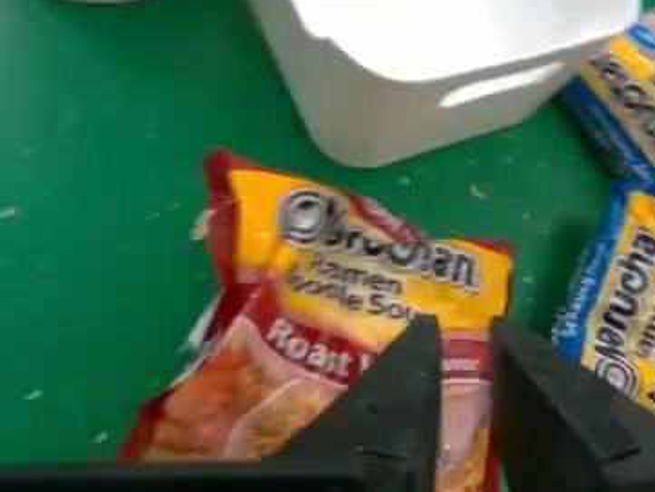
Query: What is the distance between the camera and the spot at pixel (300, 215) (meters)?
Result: 0.198
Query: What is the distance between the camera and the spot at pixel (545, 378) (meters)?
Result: 0.076
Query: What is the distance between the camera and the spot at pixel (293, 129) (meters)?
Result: 0.271
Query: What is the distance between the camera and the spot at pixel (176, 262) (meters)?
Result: 0.245
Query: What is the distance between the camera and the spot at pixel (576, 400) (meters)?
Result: 0.068
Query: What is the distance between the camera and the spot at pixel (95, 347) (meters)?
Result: 0.231
